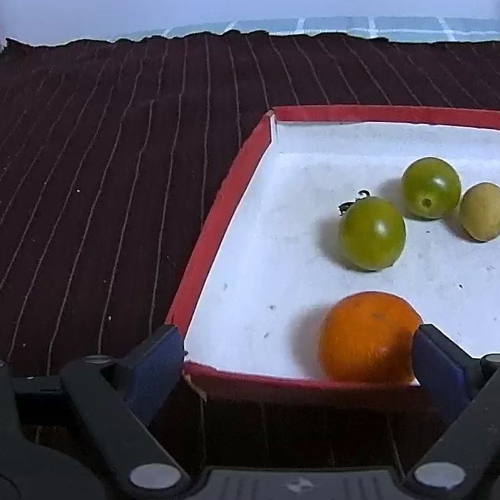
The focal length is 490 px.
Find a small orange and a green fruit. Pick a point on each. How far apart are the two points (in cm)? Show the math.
Small orange: at (366, 334), depth ≈ 16.9 cm
Green fruit: at (431, 185), depth ≈ 24.8 cm
Difference across the image ≈ 7.4 cm
Depth difference = 24.8 - 16.9 = 7.9 cm
Total distance = sqrt(difference across the image^2 + depth difference^2) = sqrt(7.4^2 + 7.9^2) = 10.8 cm
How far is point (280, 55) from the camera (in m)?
0.48
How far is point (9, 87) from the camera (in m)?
0.49
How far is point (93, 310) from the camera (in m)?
0.23
